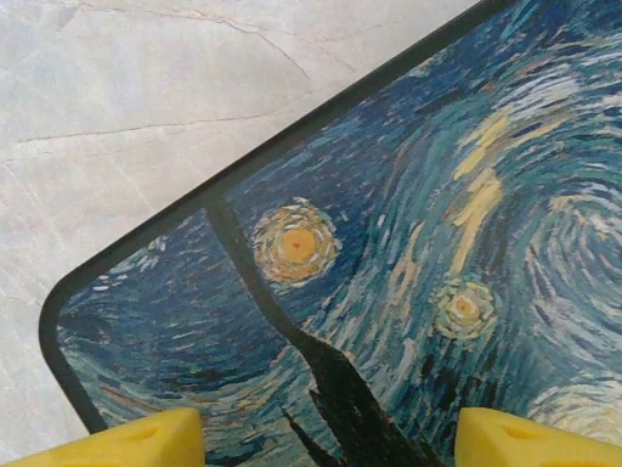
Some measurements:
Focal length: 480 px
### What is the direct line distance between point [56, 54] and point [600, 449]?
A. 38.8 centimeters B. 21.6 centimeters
B

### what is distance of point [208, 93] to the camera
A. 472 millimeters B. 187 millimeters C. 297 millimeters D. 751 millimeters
B

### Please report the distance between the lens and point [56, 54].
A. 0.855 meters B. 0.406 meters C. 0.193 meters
C

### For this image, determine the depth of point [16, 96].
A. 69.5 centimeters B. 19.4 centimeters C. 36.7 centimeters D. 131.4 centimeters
B

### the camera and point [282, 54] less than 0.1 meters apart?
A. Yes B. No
B

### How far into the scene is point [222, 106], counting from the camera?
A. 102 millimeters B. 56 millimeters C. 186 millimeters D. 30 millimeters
C

